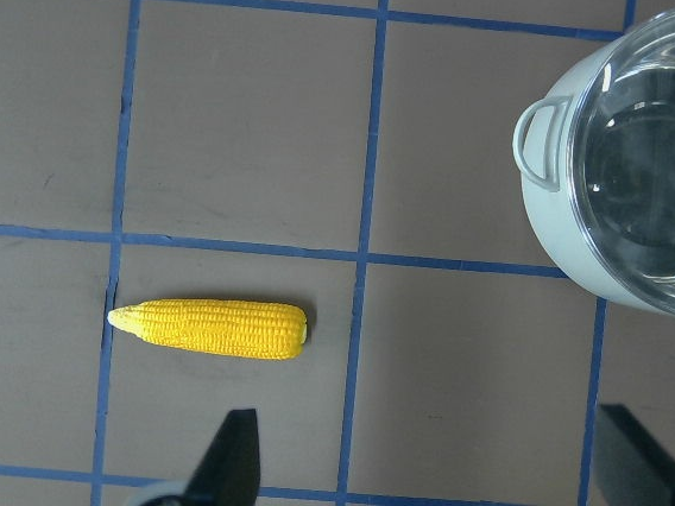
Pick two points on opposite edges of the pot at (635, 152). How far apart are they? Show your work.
Real size: about 21.0 cm
Edges: (634, 29), (634, 305)
Apparent size = 305 - 29 = 276 px
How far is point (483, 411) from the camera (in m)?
0.54
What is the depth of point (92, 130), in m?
0.53
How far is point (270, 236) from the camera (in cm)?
53.8
